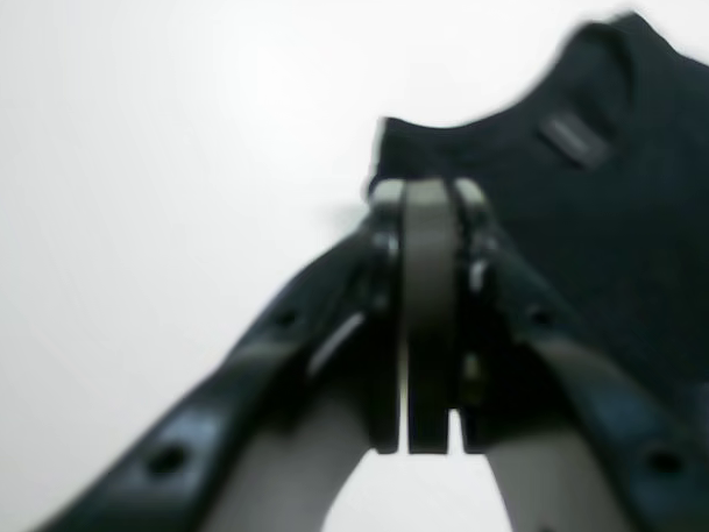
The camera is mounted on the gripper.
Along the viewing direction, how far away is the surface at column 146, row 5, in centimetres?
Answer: 52.9 centimetres.
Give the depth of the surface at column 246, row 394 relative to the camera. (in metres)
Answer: Approximately 0.074 metres.
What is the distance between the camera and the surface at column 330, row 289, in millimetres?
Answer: Roughly 92 millimetres.
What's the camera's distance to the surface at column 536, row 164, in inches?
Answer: 12.4 inches, roughly.
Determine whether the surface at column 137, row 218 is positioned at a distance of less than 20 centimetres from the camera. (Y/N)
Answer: N
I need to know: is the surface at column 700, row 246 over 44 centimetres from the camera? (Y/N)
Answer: N
